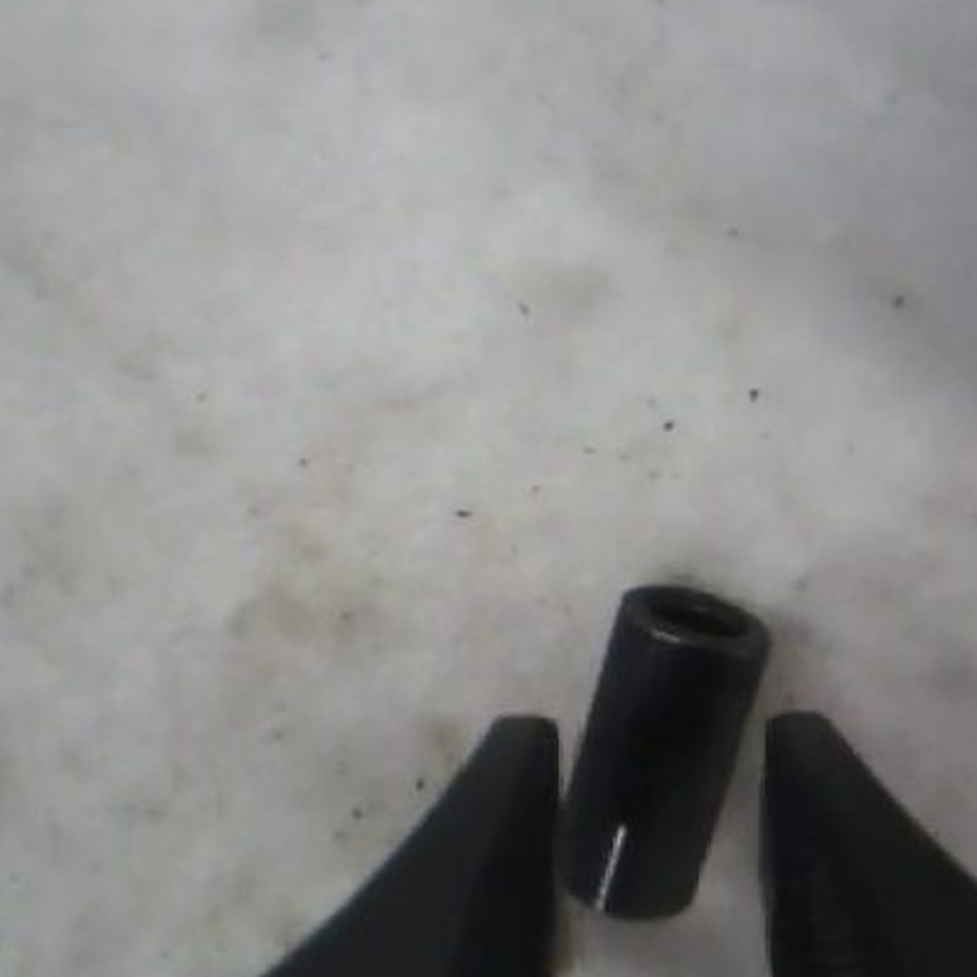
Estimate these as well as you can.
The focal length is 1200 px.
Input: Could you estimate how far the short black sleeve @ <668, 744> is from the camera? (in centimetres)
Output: 13.2cm or so.
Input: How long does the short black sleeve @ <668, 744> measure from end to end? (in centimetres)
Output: I'd put the short black sleeve @ <668, 744> at 3.7cm.
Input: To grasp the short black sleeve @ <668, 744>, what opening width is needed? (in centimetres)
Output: I'd estimate 1.7cm.
